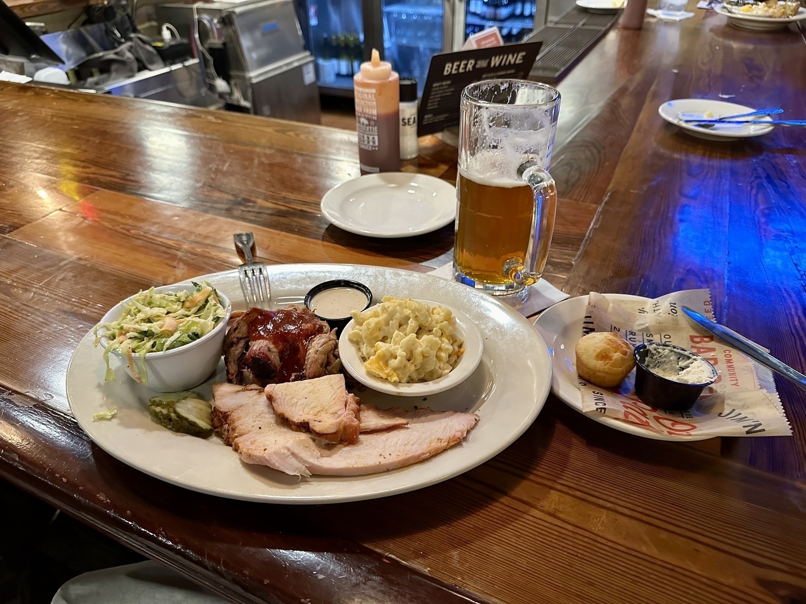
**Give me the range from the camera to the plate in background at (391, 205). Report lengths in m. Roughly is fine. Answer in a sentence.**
In camera coordinates, the plate in background at (391, 205) has a depth of 0.81 metres.

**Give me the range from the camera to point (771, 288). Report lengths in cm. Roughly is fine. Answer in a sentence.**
The estimated depth of point (771, 288) from the camera is 66 centimetres.

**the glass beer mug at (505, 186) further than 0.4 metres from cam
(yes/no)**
yes

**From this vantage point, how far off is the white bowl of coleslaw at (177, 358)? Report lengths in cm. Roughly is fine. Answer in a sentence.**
The white bowl of coleslaw at (177, 358) is at a depth of 51 centimetres.

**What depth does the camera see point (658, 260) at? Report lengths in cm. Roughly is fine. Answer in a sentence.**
The range from the camera to point (658, 260) is 71 centimetres.

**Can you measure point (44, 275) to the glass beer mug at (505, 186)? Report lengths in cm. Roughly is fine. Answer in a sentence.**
The distance separating point (44, 275) and the glass beer mug at (505, 186) is roughly 44 centimetres.

